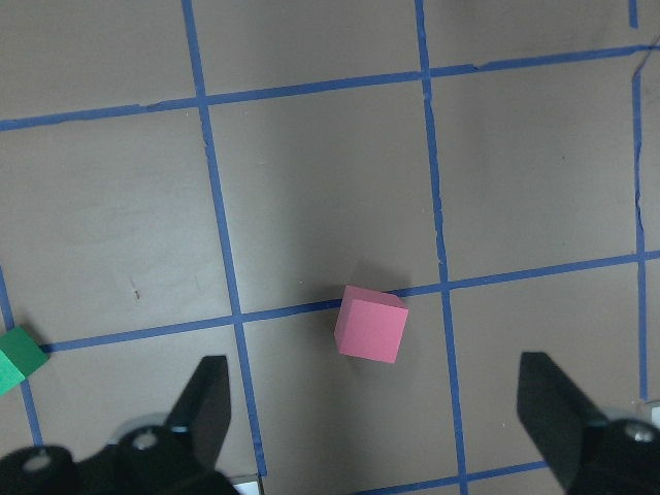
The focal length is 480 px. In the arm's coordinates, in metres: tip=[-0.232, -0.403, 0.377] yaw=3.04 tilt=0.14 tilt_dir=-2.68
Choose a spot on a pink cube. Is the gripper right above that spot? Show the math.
Pink cube: at (371, 325)
Where the gripper would land: (315, 237)
Gap right in the image: about 0.052 m
Gap up in the image: about -0.083 m
Image right, in the arm's axes = (cos(yaw), sin(yaw)) = (cos(3.04), sin(3.04)) = (-0.995, 0.101)
Image up, in the arm's axes = (-sin(yaw), cos(yaw)) = (-0.101, -0.995)
Move = gap right * image right + gap up * image up = 0.052 * (-0.995, 0.101) + (-0.083) * (-0.101, -0.995) = (-0.043, 0.088) m
New position = tip + move = (-0.232, -0.403) + (-0.043, 0.088) = (-0.275, -0.315) m
Distance to move = sqrt((-0.043)^2 + 0.088^2) = 0.098 m
Lined up (within 0.02 m)? 0.098 >= 0.02, so no
